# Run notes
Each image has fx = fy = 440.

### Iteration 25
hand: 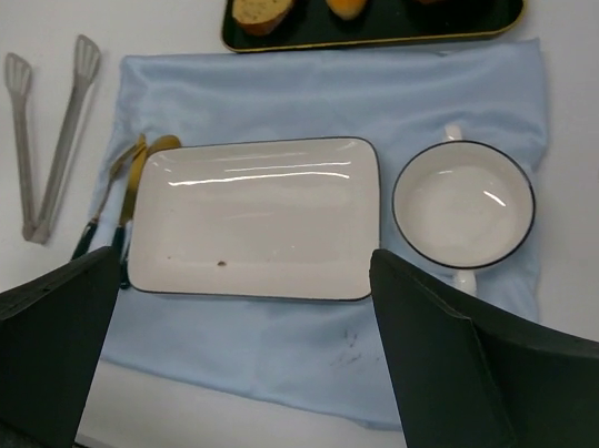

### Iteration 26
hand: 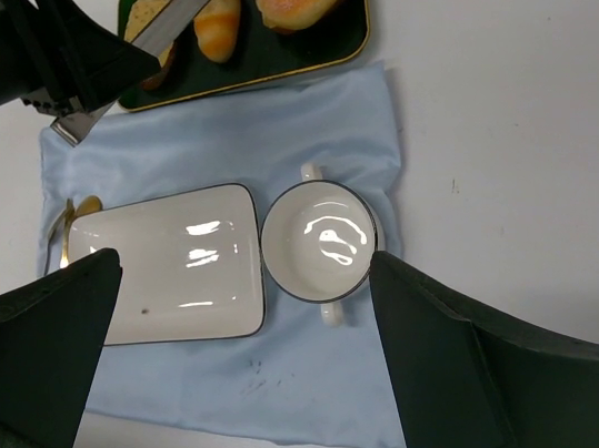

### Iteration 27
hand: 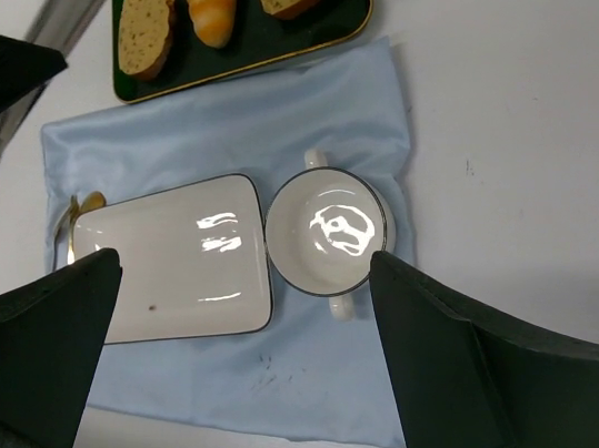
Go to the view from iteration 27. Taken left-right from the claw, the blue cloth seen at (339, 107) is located 3 inches right.
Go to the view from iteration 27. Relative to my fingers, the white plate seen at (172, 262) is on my left.
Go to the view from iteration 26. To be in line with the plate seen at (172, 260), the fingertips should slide 4 inches left.
